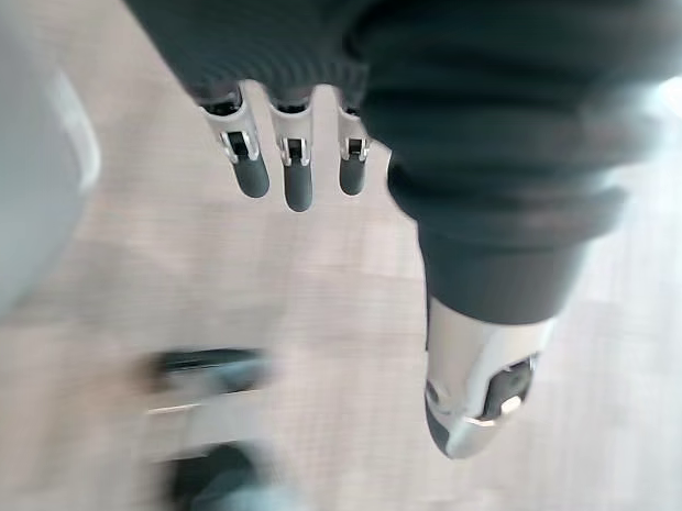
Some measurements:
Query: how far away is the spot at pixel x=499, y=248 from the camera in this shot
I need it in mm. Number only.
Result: 70
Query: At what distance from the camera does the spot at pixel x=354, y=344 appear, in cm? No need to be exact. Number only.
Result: 63
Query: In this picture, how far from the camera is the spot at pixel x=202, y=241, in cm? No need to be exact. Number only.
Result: 54
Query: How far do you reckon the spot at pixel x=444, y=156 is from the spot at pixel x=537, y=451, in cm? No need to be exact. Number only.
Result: 102
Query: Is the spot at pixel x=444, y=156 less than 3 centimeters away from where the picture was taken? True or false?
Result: false
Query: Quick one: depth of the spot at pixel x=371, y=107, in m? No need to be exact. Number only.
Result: 0.06
